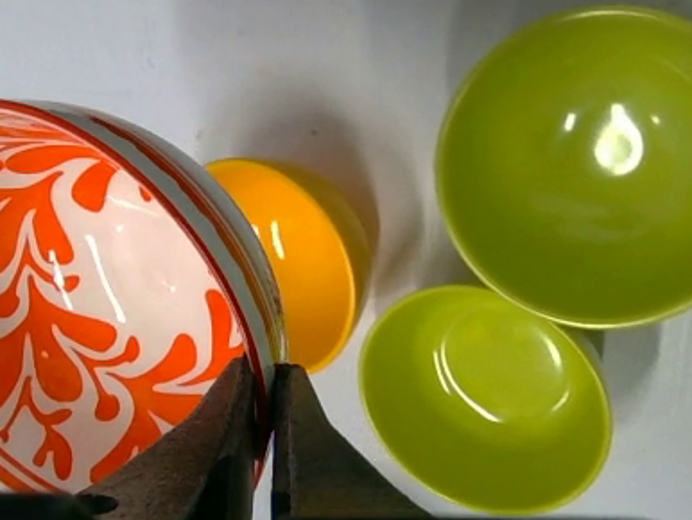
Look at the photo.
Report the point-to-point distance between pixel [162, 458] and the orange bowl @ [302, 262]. 27.5cm
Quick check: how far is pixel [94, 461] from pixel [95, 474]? 0.3cm
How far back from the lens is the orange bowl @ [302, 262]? 36.3cm
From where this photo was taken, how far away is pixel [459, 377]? 35.6cm
